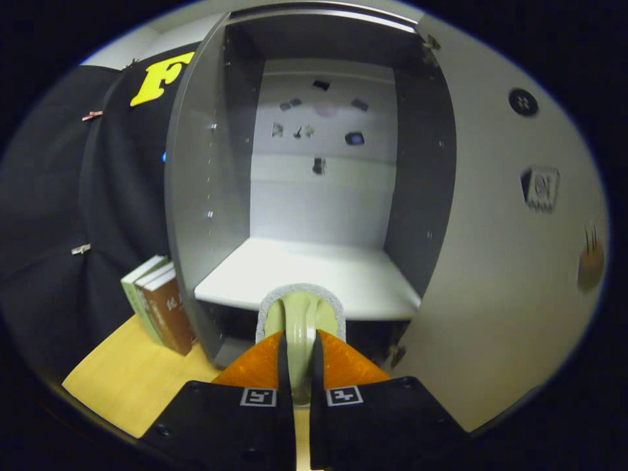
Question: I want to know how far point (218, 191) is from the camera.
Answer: It's about 33.9 cm away.

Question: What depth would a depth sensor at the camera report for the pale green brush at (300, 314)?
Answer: Looks like 13.9 cm.

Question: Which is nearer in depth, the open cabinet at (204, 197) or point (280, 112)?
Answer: That's the open cabinet at (204, 197).

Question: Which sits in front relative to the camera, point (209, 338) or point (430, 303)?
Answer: Point (430, 303) sits closer.

